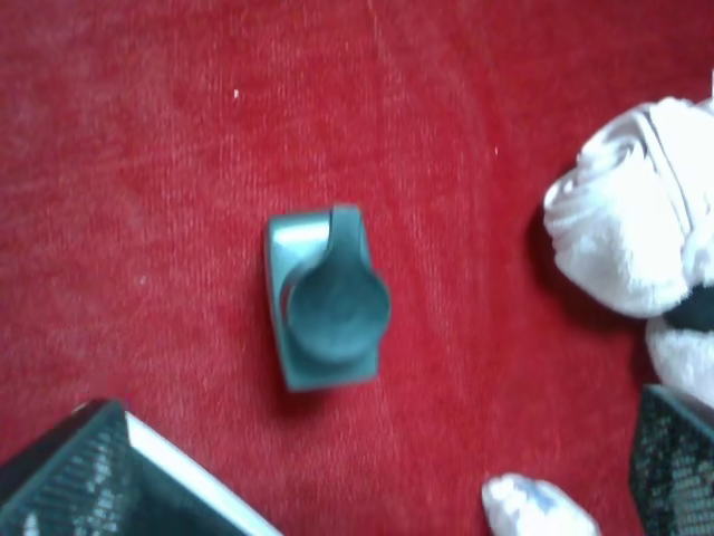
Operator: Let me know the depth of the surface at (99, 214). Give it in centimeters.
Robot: It's about 31.6 cm away.
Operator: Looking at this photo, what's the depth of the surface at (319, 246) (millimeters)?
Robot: It's 235 mm away.
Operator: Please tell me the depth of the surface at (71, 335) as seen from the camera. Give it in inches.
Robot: The depth is 12.6 in.
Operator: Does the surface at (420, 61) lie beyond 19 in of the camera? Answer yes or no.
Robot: no
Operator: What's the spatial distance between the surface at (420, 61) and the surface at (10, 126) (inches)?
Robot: About 7.5 in apart.
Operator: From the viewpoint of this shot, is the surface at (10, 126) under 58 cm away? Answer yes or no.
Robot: yes
